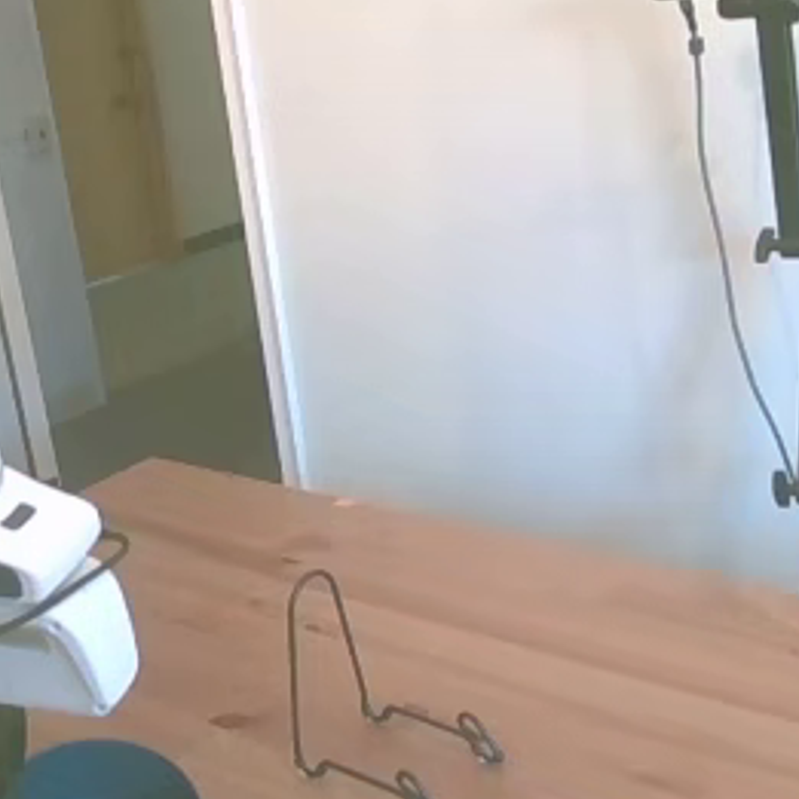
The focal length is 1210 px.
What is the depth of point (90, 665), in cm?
60.7
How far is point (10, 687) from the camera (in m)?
0.634
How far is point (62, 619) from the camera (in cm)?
59.5
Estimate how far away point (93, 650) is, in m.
0.604
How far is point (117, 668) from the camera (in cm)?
62.2
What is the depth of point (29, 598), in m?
0.587
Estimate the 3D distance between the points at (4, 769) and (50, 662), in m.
0.102
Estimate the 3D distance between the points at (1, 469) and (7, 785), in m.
0.196
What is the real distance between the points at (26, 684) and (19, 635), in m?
0.029
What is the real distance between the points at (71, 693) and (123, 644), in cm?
3.5
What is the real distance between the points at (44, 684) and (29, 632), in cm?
3.0
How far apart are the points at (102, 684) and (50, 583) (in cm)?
6.6
